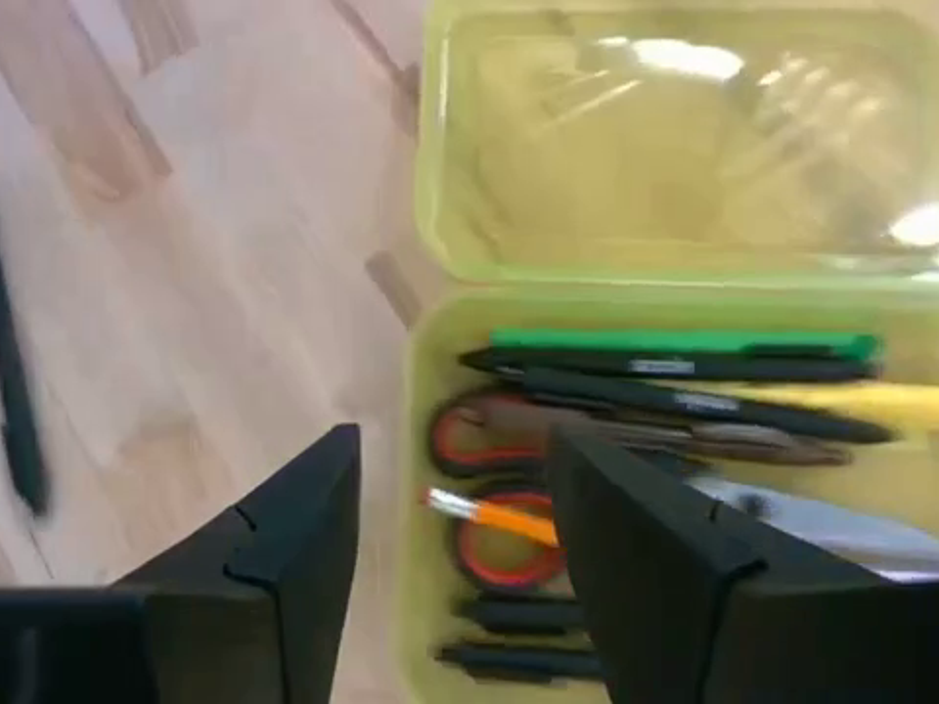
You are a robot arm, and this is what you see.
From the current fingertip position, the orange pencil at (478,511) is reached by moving 0.6 inches to the right, 3.0 inches down and 3.7 inches forward.
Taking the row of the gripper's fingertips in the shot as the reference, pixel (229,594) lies below it.
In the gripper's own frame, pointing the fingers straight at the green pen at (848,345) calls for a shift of 6.0 inches to the right and 0.9 inches down.
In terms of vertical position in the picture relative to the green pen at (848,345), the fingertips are further down.
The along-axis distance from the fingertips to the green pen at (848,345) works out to 4.9 inches.
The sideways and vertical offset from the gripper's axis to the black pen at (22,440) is 6.4 inches to the left and 2.5 inches down.
